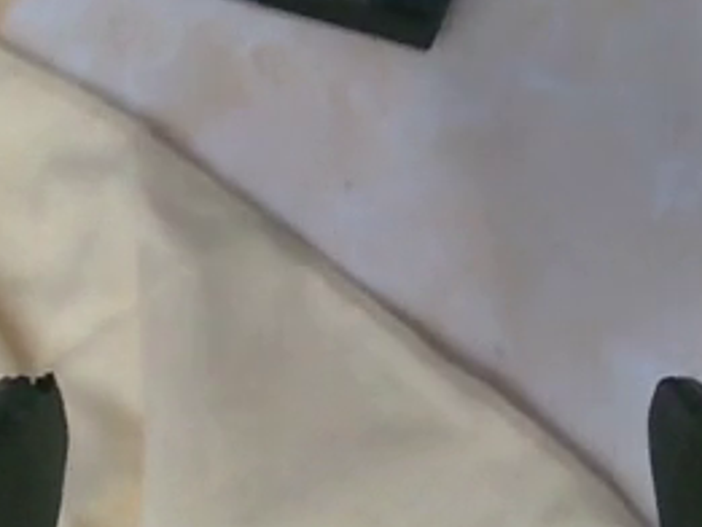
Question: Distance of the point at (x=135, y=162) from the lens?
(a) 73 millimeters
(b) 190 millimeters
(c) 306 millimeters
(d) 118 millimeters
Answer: c

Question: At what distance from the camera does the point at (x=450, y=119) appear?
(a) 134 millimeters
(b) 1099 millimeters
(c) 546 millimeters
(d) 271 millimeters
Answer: d

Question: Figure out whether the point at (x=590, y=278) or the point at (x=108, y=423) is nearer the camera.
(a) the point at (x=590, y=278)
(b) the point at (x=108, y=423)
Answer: a

